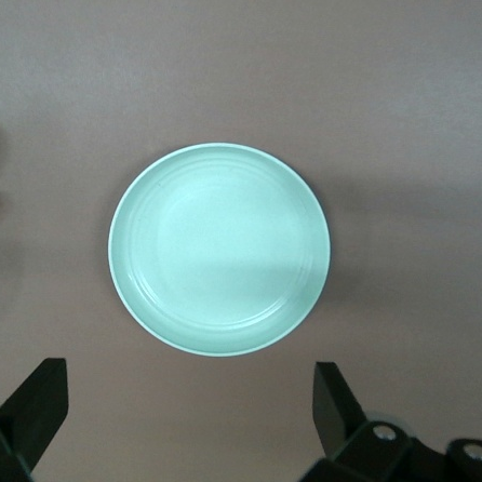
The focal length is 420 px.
Prompt: Would you mind estimating how wide the pale mint-green plate located at (x=219, y=238) is? Reply in plain English.
Response: The pale mint-green plate located at (x=219, y=238): about 19.9 centimeters.

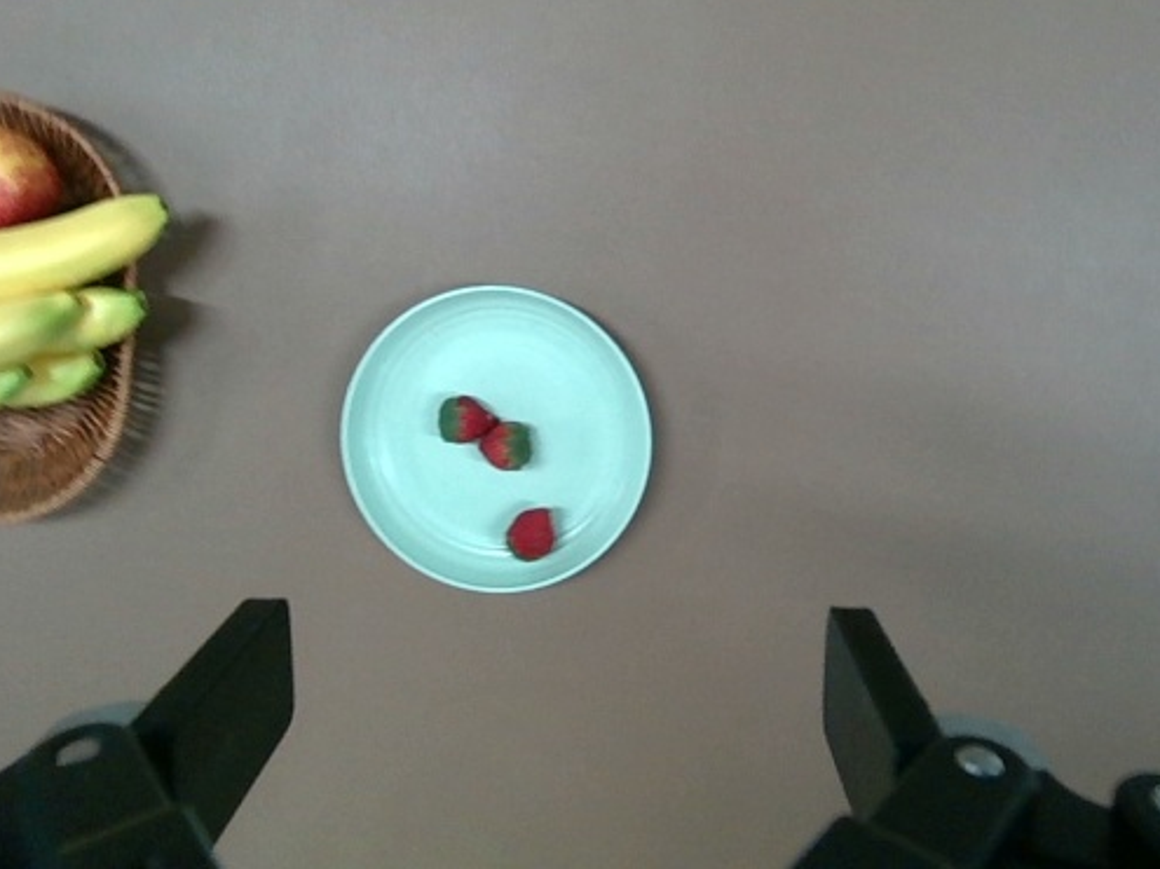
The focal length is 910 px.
Prompt: Would you mind estimating how wide the plate located at (x=512, y=347) is? Reply in plain English.
Response: The plate located at (x=512, y=347): about 19.9 centimeters.

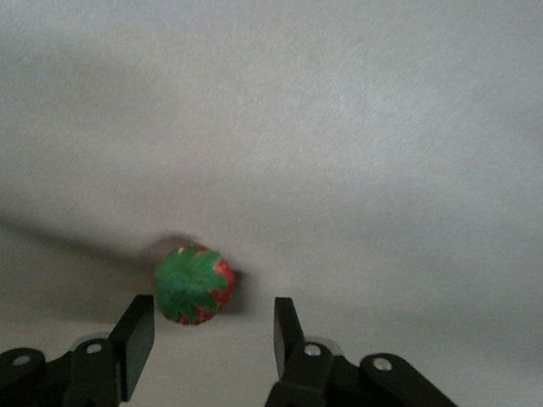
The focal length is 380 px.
Prompt: Would you mind estimating how wide the strawberry located at (x=193, y=281) is? Reply in plain English.
Response: The strawberry located at (x=193, y=281): about 2.9 centimeters.

